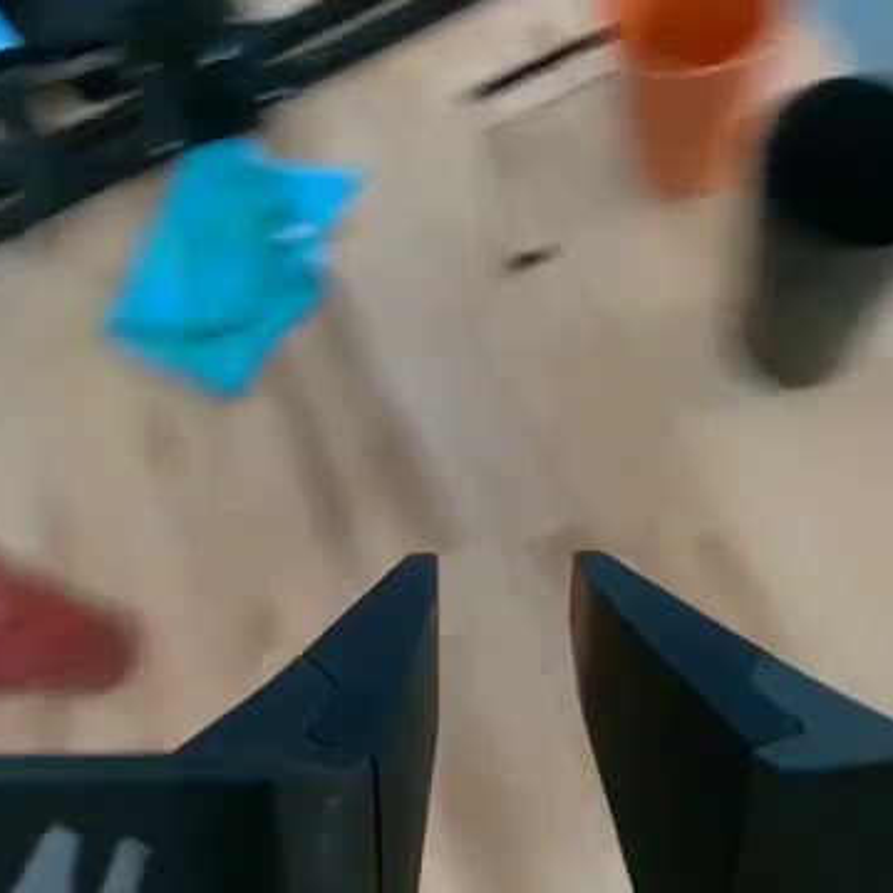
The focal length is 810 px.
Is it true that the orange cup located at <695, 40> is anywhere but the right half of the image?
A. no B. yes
A.
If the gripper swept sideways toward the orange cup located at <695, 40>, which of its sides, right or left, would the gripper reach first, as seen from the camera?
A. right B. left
B.
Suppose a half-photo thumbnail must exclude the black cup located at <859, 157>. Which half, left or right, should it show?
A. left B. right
A.
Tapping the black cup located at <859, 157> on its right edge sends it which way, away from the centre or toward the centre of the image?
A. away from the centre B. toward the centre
B.
